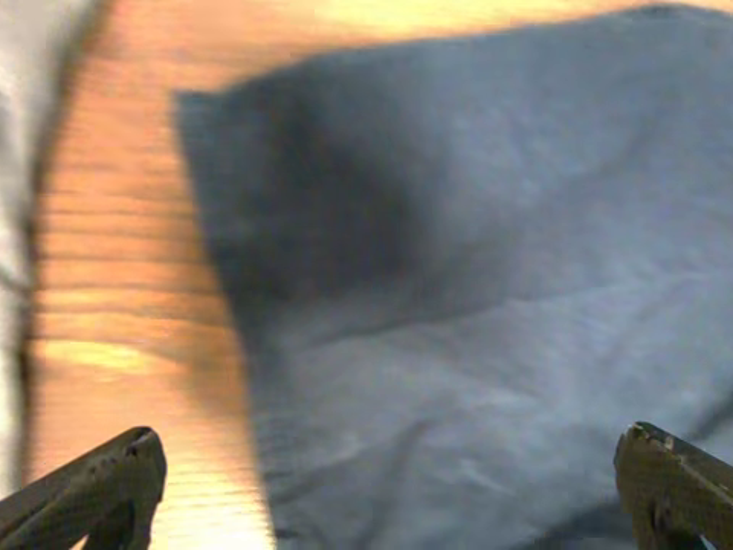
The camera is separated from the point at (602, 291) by 0.234 m.
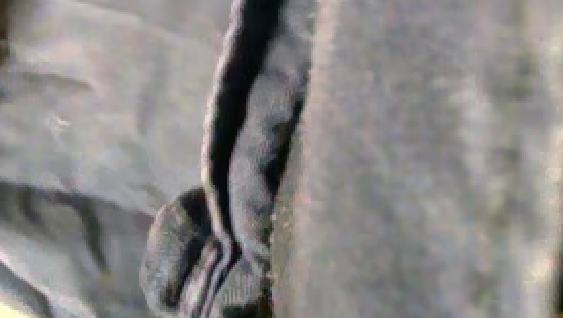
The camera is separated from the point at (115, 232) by 0.331 m.
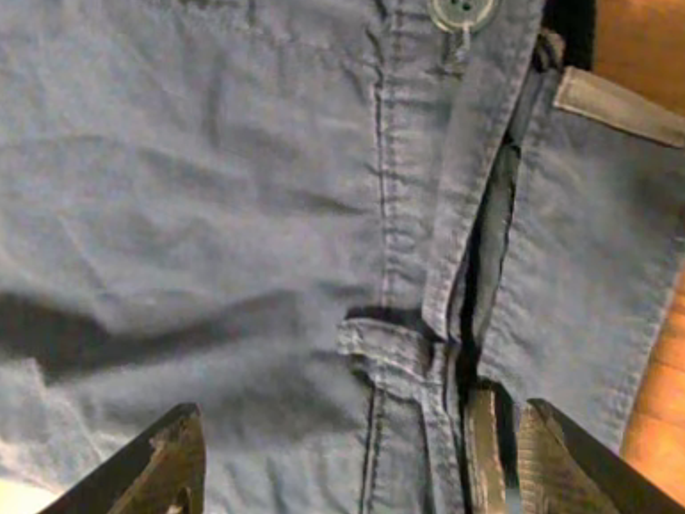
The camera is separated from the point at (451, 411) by 0.160 m.
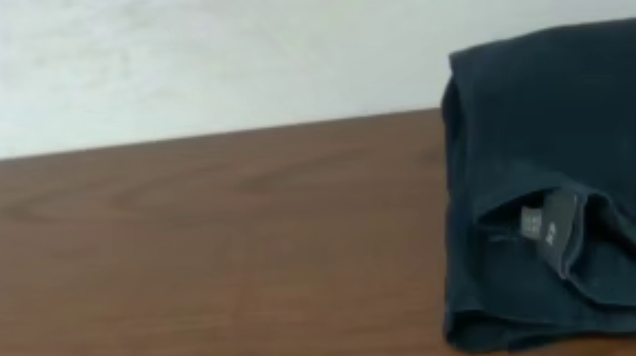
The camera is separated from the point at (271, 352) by 0.375 m.
